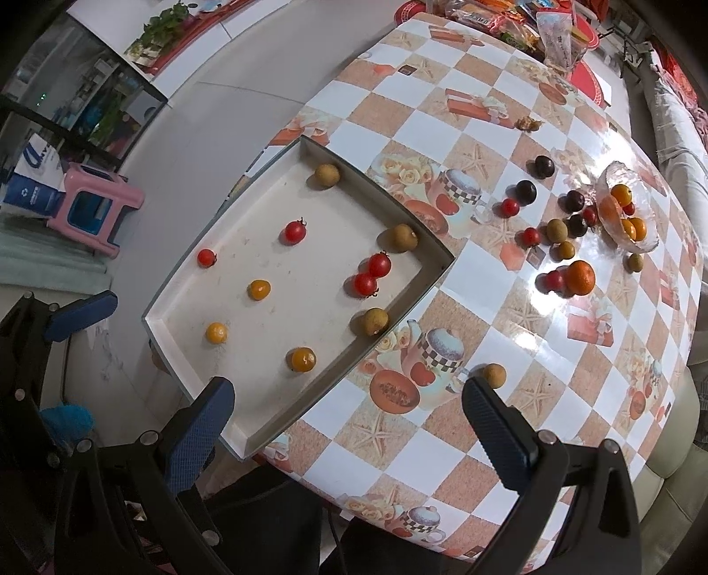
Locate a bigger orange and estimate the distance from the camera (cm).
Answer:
(581, 277), 20.9 cm

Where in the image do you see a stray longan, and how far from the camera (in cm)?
[494, 375], 22.7 cm

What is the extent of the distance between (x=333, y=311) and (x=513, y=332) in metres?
0.190

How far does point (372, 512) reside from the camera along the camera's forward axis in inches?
9.53

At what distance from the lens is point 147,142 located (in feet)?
3.424

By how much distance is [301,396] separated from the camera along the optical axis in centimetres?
26.4

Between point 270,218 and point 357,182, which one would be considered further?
point 270,218

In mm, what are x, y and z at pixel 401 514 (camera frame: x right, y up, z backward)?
(61, -243, -237)

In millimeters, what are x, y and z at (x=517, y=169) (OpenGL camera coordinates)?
(207, 162, -254)

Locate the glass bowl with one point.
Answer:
[642, 246]

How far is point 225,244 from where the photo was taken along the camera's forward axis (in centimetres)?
29.1

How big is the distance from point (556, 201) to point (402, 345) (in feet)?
0.862

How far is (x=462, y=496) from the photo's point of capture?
235 millimetres

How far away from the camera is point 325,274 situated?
10.70 inches

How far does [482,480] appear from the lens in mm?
235

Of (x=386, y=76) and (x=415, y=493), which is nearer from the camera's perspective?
(x=415, y=493)

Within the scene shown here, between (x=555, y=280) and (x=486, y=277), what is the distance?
0.267 ft

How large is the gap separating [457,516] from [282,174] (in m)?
0.461

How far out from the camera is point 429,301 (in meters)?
0.261
